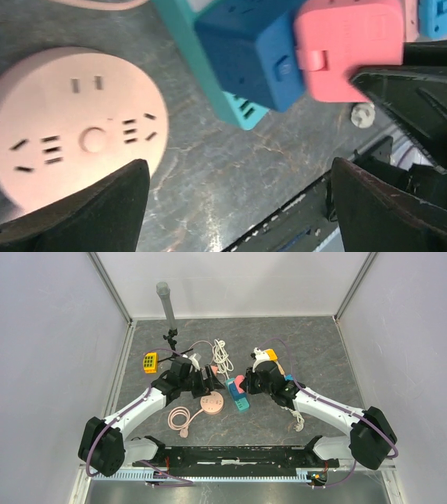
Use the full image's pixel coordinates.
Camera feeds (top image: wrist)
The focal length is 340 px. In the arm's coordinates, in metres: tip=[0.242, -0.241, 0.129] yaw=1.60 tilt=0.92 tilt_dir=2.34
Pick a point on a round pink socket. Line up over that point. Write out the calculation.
Round pink socket: pixel (74, 129)
Spot straight below the gripper: (136, 120)
Error right in the picture ≈ -0.037 m
Error up in the picture ≈ 0.003 m
Picture right, in the arm's axes = (cos(yaw), sin(yaw)) = (cos(1.60), sin(1.60)) = (-0.029, 1.000)
Picture up, in the arm's axes = (-sin(yaw), cos(yaw)) = (-1.000, -0.029)
Move = error right × picture right + error up × picture up = -0.037 × (-0.029, 1.000) + 0.003 × (-1.000, -0.029) = (-0.002, -0.037) m
New position = tip + move = (0.242, -0.241) + (-0.002, -0.037) = (0.240, -0.278) m
Distance to move = √((-0.002)² + (-0.037)²) = 0.037 m
Lined up already (within 0.02 m)? 0.037 ≥ 0.02, so no
